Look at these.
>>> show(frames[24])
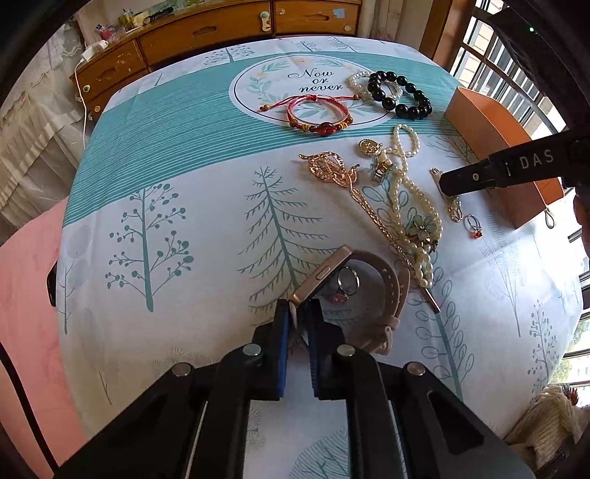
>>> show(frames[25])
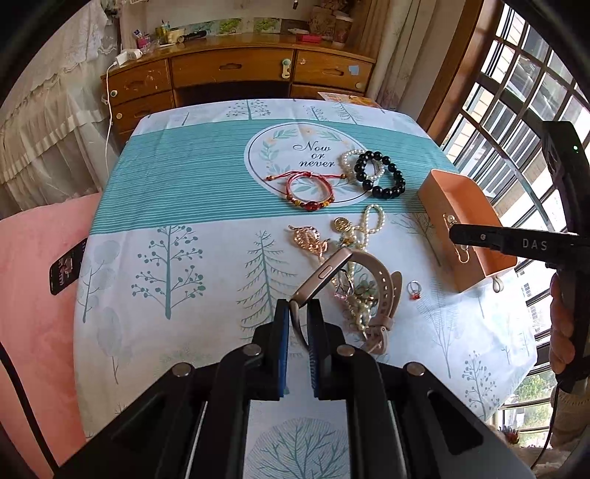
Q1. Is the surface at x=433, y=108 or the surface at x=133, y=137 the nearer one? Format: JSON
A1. {"estimate": "surface at x=133, y=137"}

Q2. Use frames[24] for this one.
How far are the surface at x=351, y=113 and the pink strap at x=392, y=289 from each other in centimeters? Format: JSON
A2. {"estimate_cm": 17.3}

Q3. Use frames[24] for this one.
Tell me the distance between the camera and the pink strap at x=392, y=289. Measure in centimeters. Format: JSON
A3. {"estimate_cm": 12.7}

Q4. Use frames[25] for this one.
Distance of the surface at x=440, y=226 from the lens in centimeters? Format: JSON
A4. {"estimate_cm": 26.7}

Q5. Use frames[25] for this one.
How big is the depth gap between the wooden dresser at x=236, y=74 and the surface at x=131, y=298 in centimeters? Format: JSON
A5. {"estimate_cm": 49.4}

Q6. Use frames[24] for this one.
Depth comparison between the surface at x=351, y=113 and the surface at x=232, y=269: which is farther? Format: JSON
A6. {"estimate": "surface at x=351, y=113"}

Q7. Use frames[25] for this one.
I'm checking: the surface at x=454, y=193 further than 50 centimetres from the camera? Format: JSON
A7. {"estimate": false}

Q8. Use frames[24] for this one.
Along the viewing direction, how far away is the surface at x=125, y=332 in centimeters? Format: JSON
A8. {"estimate_cm": 12.2}

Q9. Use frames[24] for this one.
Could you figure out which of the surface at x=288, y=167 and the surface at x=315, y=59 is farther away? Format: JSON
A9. {"estimate": "surface at x=315, y=59"}

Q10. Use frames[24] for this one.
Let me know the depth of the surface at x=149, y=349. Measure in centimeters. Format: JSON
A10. {"estimate_cm": 11.9}

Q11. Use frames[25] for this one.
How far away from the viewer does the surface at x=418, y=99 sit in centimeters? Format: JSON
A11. {"estimate_cm": 68.0}

